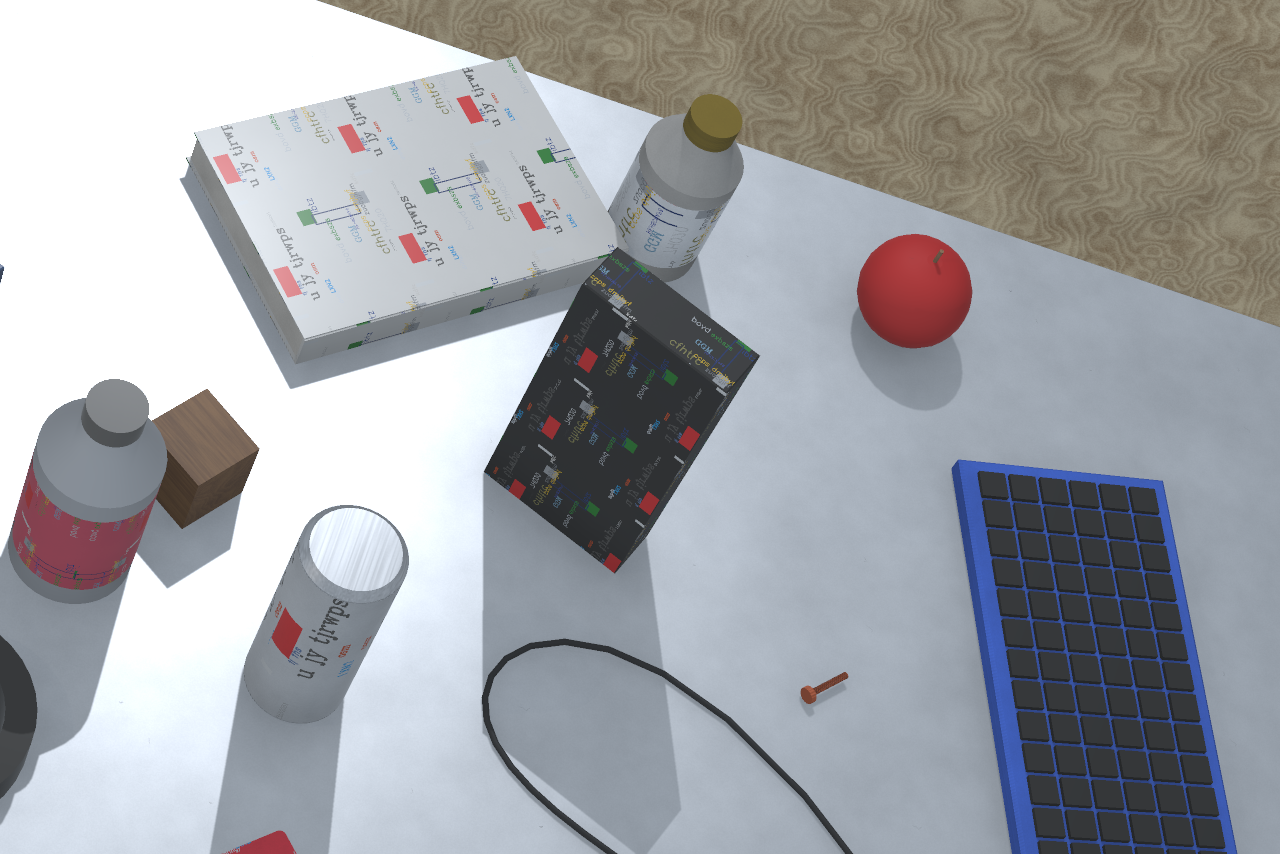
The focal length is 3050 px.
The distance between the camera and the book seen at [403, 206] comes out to 169 cm.
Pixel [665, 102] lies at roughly 224 cm from the camera.
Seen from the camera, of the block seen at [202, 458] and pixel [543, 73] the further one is pixel [543, 73].
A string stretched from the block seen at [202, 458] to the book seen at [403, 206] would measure 22 cm.
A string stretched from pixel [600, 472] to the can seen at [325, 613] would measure 21 cm.
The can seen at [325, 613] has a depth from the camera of 143 cm.
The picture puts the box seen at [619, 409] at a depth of 154 cm.
